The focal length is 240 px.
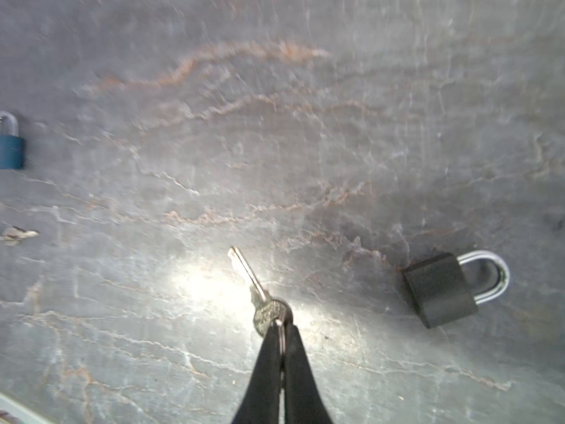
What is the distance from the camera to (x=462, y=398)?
0.468 ft

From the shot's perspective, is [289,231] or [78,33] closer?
[289,231]

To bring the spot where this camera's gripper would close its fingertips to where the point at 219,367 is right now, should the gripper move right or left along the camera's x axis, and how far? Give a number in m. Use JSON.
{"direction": "left", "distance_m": 0.041}

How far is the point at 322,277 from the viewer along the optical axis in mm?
153

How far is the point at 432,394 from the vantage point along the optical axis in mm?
145

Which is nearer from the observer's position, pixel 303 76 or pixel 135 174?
pixel 303 76

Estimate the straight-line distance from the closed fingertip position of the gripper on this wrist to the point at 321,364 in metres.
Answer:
0.078

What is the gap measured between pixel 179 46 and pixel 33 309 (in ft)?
0.732

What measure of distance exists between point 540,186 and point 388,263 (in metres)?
0.092

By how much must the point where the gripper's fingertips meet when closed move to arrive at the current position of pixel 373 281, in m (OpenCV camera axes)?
(0.058, -0.008, 0.053)

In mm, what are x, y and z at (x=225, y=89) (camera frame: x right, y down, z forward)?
(-39, -79, 161)

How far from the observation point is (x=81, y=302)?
0.182 meters

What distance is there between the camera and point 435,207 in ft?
0.468

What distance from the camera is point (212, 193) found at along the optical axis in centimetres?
16.4

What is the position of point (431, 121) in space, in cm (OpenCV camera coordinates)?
(8.9, -5.1, 14.2)

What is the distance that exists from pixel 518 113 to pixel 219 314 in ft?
0.707

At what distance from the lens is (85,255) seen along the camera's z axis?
0.594 feet

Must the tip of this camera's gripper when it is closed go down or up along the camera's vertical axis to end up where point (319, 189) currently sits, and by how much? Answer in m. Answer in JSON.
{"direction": "up", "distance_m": 0.061}

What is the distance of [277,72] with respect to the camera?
6.11 inches

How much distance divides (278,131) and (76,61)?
17.0 cm

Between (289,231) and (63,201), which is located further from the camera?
(63,201)

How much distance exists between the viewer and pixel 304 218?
0.154m

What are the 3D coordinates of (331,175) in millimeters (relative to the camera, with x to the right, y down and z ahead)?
(31, -22, 151)

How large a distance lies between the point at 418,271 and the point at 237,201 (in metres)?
0.116

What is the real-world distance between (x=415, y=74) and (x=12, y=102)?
1.001 feet
